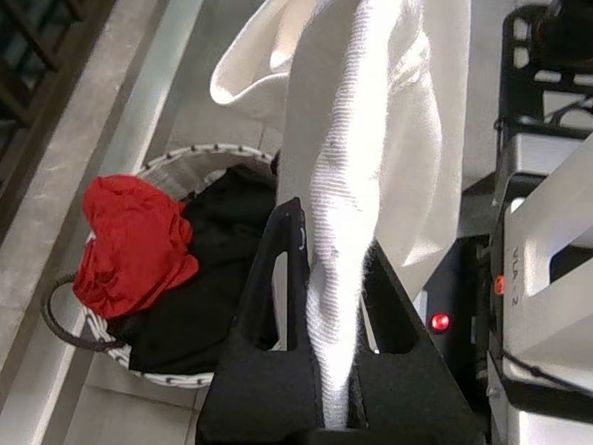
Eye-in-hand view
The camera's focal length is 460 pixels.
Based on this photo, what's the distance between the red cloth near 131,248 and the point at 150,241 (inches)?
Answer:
~1.1 inches
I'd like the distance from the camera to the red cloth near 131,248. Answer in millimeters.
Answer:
It's about 605 millimeters away.
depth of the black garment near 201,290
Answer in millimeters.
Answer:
About 618 millimeters.
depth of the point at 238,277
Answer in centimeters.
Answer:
63.2 centimeters from the camera.
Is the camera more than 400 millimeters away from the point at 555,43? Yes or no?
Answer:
Yes
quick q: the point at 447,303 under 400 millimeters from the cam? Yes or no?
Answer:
No
